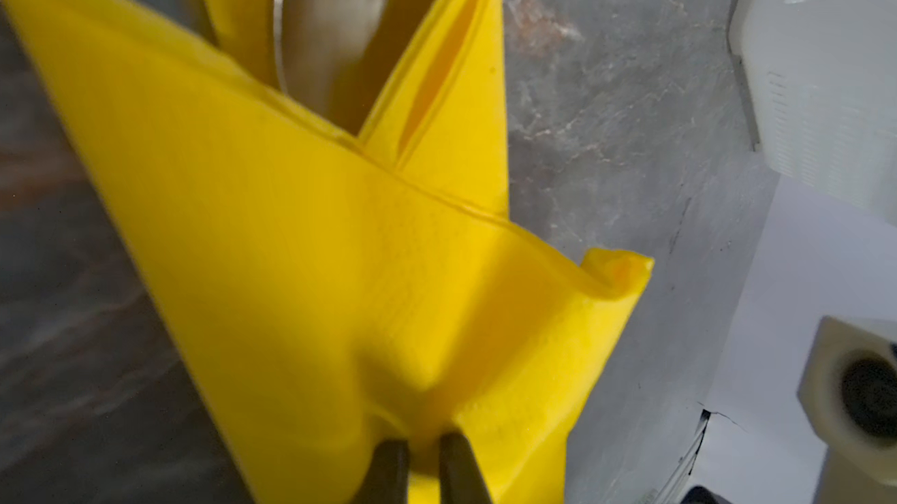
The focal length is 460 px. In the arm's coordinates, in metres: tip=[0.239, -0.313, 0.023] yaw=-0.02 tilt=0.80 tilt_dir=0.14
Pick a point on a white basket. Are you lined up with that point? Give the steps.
White basket: pixel (893, 36)
Where the gripper would land if it went straight down: (377, 441)
Error right in the image ≈ 0.191 m
Error up in the image ≈ 0.076 m
Image right, in the arm's axes = (cos(yaw), sin(yaw)) = (cos(-0.02), sin(-0.02)) = (1.000, -0.020)
Image up, in the arm's axes = (-sin(yaw), cos(yaw)) = (0.020, 1.000)
Move = error right * image right + error up * image up = 0.191 * (1.000, -0.020) + 0.076 * (0.020, 1.000) = (0.193, 0.072) m
Goal = tip + move = (0.239, -0.313) + (0.193, 0.072) = (0.432, -0.241) m
Distance to move = sqrt(0.193^2 + 0.072^2) = 0.206 m
Lined up (within 0.02 m)? 0.206 >= 0.02, so no
